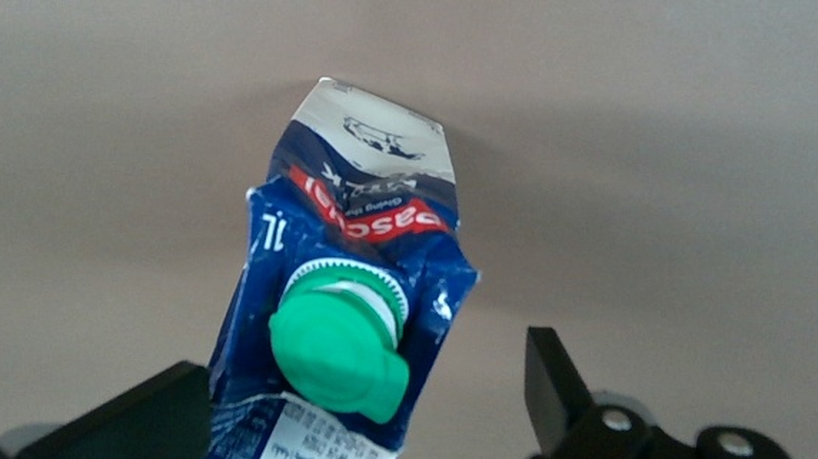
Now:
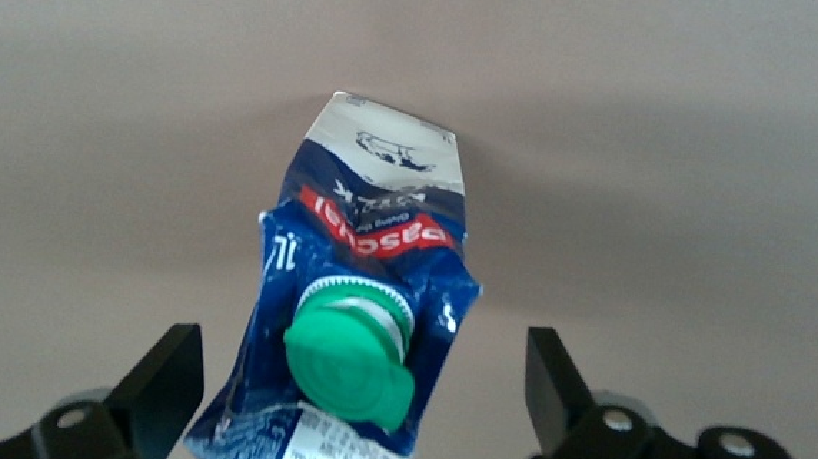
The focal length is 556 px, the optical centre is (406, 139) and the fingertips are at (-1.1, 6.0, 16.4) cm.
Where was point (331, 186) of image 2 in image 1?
[319, 169]
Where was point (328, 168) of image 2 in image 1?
[316, 150]
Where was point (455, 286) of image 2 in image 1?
[452, 272]
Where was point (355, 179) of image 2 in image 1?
[343, 163]
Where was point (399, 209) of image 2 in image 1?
[391, 194]
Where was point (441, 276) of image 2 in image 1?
[437, 262]
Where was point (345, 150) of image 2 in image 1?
[333, 134]
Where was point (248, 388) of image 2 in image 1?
[229, 376]
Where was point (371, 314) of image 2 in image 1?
[364, 298]
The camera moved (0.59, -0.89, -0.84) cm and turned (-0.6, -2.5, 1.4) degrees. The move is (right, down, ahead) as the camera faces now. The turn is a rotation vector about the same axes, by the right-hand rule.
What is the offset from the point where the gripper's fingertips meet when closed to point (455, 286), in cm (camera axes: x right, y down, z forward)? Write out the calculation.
Same point in image 1: (452, 272)
Lens distortion: small
Corrected for the turn = (452, 272) rotated by (0.6, 2.5, -1.4) degrees = (480, 265)
Disparity in x = 480 - 455 = 25 px
Pixels from centre = 480 - 406 = 74 px
Depth = (focal length * move right - pixels from centre * move ahead) / disparity = (556 * 0.59 - 74 * (-0.84)) / 25 = (328.04 - (-62.16)) / 25 = 390.2 / 25 = 15.6 cm
Right of the camera = (x - centre x) * depth / focal length = (455 - 406) * 15.6 / 556 = 1.4 cm
Down from the camera = (y - centre y) * depth / focal length = (286 - 139) * 15.6 / 556 = 4.1 cm
Offset = (right, down, depth) - fingertips = (1.4, 4.1, 15.6) - (-1.1, 6.0, 16.4) = (2.5, -1.9, -0.8) cm
Between the fingers? no
